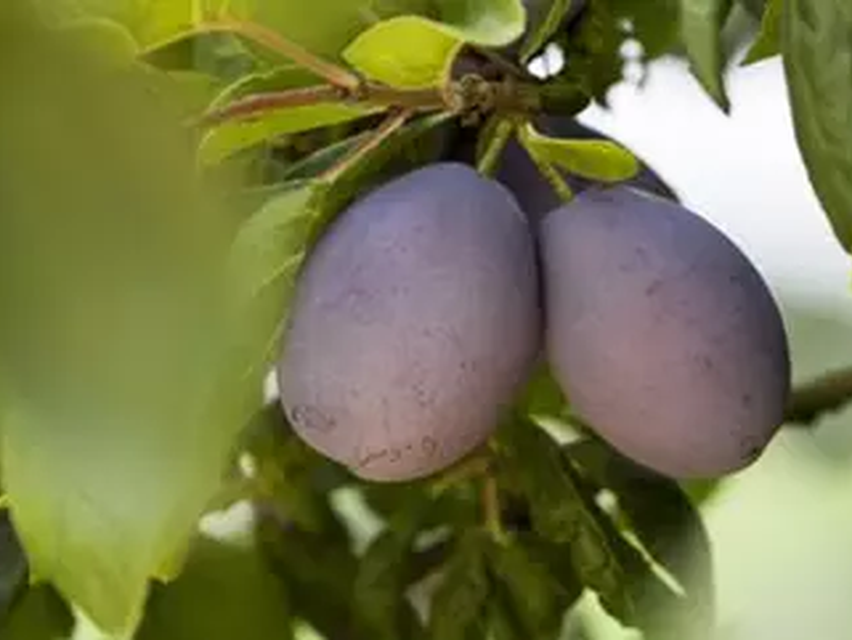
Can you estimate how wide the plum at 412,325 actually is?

About 3.9 cm, judging by the image.

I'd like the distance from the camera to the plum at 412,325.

Its depth is about 51.9 cm.

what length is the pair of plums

Maybe 7.8 cm.

